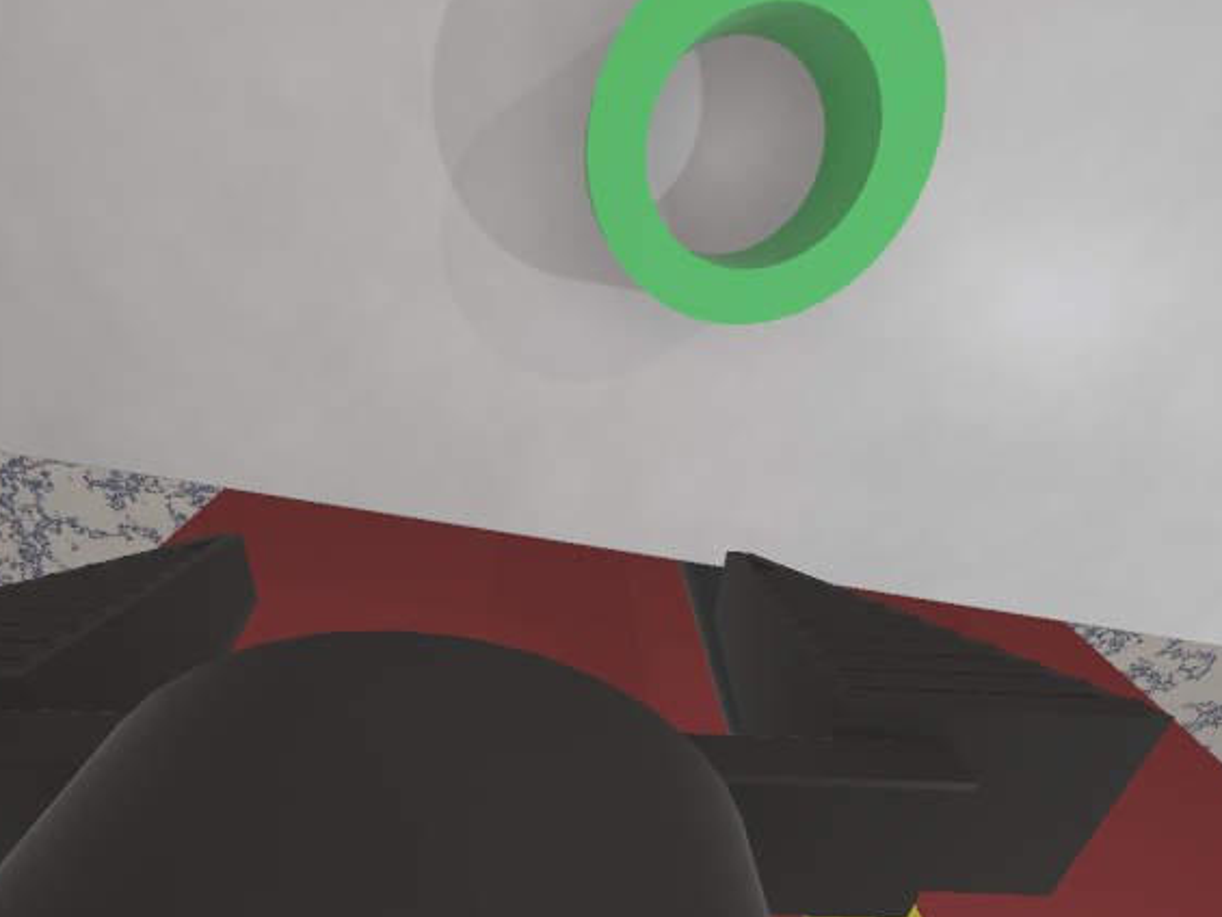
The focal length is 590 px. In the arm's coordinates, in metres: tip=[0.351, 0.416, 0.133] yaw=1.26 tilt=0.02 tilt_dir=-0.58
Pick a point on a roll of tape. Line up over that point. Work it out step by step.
Roll of tape: at (866, 133)
Spot straight below the gripper: (535, 337)
Offset right in the picture ≈ 0.113 m
Offset up in the picture ≈ 0.083 m
Picture right, in the arm's axes = (cos(yaw), sin(yaw)) = (cos(1.26), sin(1.26)) = (0.306, 0.952)
Picture up, in the arm's axes = (-sin(yaw), cos(yaw)) = (-0.952, 0.306)
Move = offset right × picture right + offset up × picture up = 0.113 × (0.306, 0.952) + 0.083 × (-0.952, 0.306) = (-0.044, 0.133) m
Target = tip + move = (0.351, 0.416) + (-0.044, 0.133) = (0.307, 0.549) m
Distance to move = √((-0.044)² + 0.133²) = 0.140 m
Lined up before moving (within 0.02 m)? 0.140 ≥ 0.02, so no
